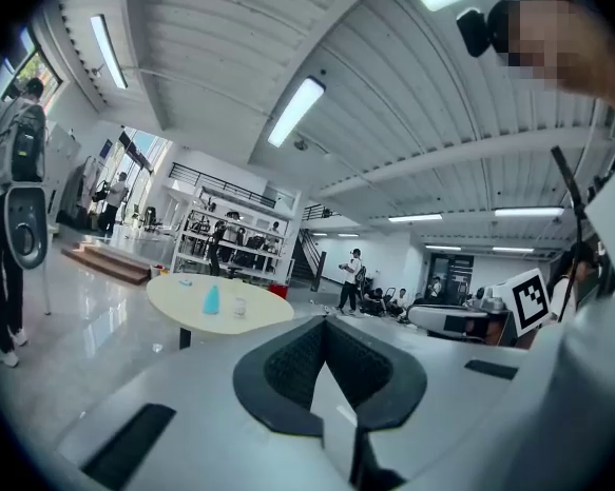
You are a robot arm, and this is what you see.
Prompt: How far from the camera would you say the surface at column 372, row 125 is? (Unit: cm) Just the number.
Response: 156.3

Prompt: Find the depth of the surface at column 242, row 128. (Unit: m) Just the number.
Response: 2.165

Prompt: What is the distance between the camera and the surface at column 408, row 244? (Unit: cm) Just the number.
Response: 436.5

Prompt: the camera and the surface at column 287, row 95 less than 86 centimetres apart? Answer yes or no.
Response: no

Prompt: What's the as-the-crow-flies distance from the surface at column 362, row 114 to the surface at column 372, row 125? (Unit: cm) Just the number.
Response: 21.1

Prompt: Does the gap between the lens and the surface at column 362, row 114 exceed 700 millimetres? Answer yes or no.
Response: yes

